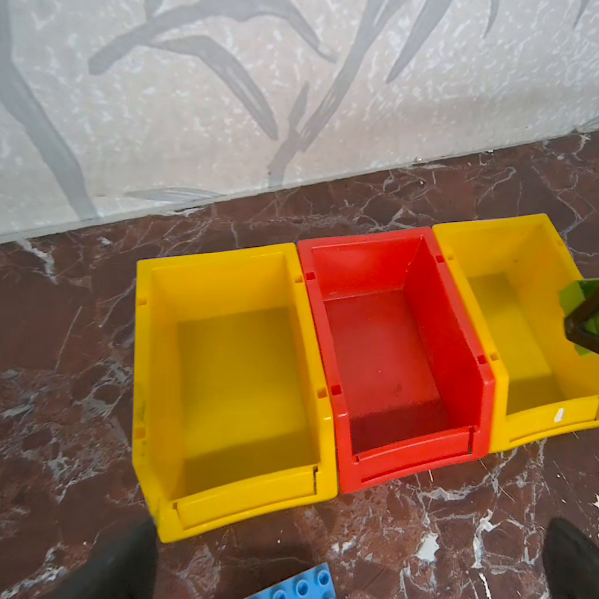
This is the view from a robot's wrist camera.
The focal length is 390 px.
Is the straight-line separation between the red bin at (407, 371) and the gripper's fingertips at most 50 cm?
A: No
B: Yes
B
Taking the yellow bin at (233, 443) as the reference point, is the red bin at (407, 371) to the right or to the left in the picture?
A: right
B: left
A
